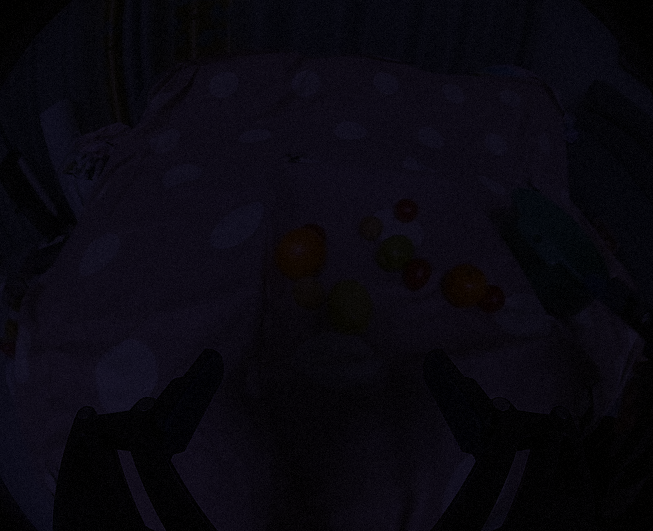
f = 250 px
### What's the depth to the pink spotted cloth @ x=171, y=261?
23.0 centimeters

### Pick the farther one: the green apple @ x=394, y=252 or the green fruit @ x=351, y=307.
the green apple

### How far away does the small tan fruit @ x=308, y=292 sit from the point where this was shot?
20.6 centimeters

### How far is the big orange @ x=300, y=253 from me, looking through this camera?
20.9 centimeters

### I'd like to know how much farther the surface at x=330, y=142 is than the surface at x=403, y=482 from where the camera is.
32.9 centimeters

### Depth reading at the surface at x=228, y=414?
13.1 centimeters

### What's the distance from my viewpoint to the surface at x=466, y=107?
48.4 centimeters

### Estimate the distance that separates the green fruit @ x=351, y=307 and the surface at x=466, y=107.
67.9 centimeters

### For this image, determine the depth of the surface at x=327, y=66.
44.0 centimeters

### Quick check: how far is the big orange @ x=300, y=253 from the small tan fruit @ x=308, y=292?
3.3 centimeters

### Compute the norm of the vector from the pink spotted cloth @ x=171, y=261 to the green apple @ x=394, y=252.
22.9 centimeters

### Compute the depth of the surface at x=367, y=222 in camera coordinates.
26.8 centimeters

